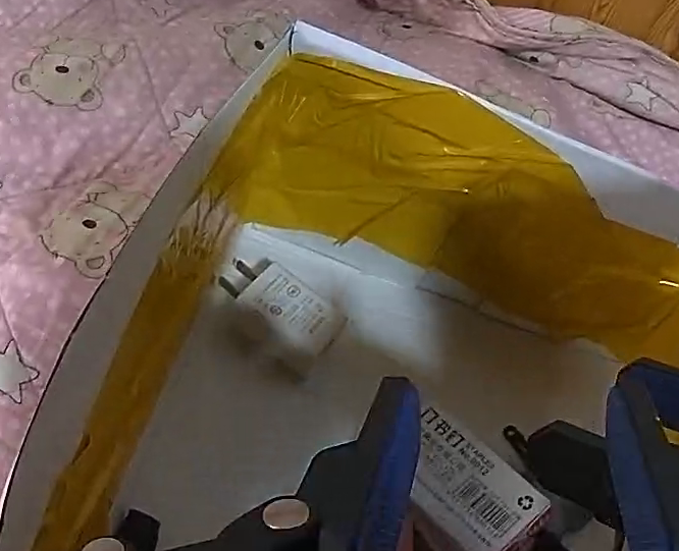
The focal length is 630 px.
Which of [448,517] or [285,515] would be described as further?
[448,517]

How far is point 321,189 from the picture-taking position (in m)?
0.284

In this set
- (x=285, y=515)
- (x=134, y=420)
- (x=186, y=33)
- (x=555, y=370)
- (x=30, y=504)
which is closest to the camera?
(x=285, y=515)

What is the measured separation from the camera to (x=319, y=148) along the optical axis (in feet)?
0.872

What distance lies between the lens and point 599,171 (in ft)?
0.765

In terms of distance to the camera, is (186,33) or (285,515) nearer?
(285,515)

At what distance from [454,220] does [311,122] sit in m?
0.077

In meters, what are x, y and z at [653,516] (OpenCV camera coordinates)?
(0.043, 0.036, 0.077)

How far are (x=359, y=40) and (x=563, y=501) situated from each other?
335 mm

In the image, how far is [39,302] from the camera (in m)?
0.258

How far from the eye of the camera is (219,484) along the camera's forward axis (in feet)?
0.780

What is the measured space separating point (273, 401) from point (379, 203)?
99 millimetres

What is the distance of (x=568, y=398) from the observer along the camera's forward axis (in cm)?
29.8

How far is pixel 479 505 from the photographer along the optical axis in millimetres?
228

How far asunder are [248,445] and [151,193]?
0.135 m

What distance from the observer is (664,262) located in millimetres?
259

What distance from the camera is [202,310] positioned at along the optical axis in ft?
0.915

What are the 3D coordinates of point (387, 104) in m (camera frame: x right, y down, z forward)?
(0.018, -0.067, 0.239)

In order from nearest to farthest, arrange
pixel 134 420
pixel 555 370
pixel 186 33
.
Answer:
pixel 134 420 → pixel 555 370 → pixel 186 33

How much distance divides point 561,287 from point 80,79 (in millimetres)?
288

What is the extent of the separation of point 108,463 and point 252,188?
0.147 metres

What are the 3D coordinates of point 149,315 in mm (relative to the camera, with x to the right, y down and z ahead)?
(-61, 13, 192)

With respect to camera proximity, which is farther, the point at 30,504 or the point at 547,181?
the point at 547,181
